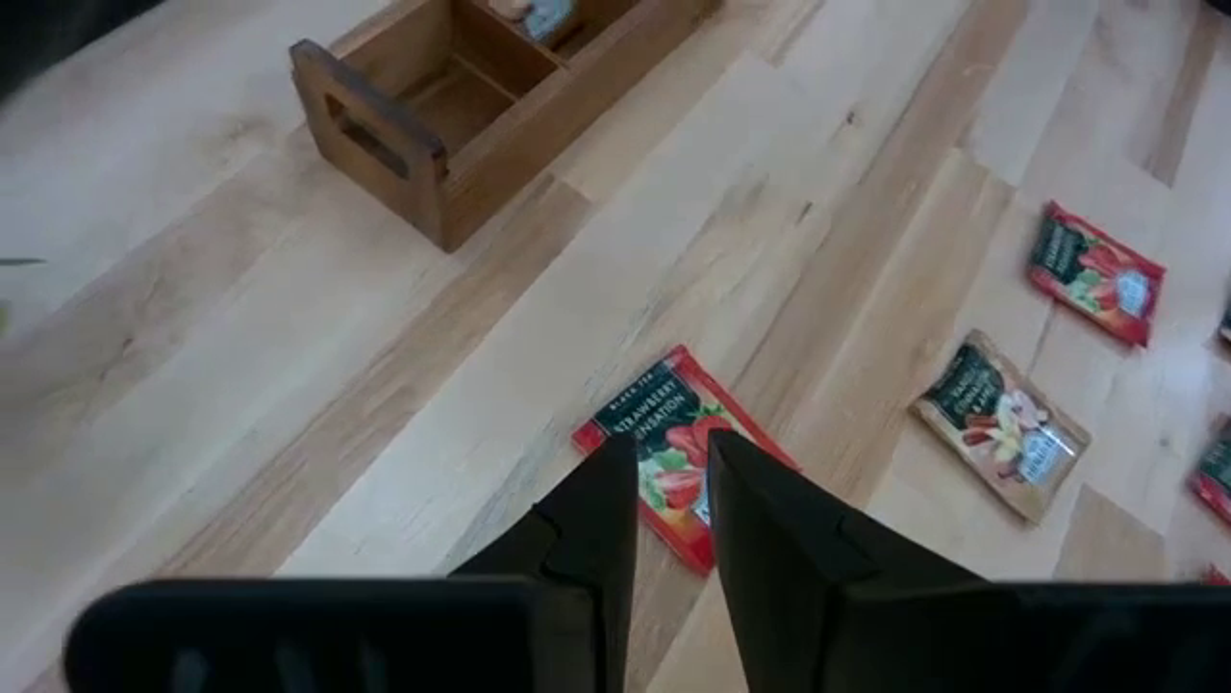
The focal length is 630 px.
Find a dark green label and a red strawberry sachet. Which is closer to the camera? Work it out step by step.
Dark green label: pixel (968, 391), depth: about 29.6 cm
Red strawberry sachet: pixel (1087, 268), depth: about 34.0 cm
Depths: 29.6 < 34.0
Answer: dark green label
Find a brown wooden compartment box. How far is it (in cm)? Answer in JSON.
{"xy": [451, 102], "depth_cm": 29.6}
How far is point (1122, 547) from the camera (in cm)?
28.5
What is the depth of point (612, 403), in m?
0.26
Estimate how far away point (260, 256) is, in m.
0.26
